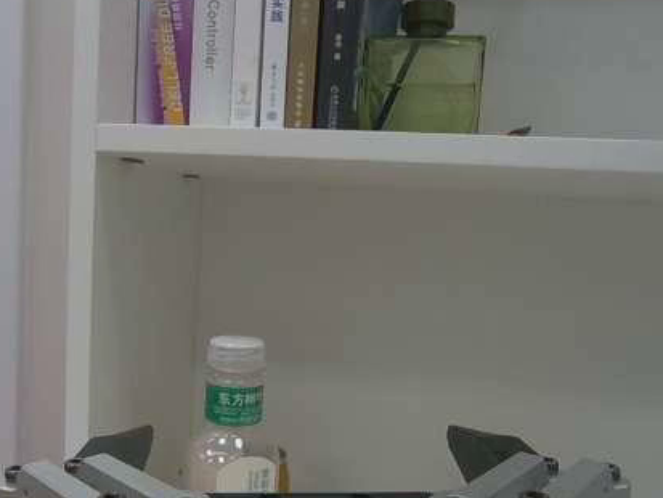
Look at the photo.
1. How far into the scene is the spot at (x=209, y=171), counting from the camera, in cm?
About 54.0 cm.
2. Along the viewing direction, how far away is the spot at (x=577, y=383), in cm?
About 61.5 cm.
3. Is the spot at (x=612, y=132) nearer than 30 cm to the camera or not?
No.
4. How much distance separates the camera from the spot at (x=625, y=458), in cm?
About 61.2 cm.
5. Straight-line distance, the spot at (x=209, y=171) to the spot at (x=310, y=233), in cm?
About 13.5 cm.
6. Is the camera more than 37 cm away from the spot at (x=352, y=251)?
Yes.
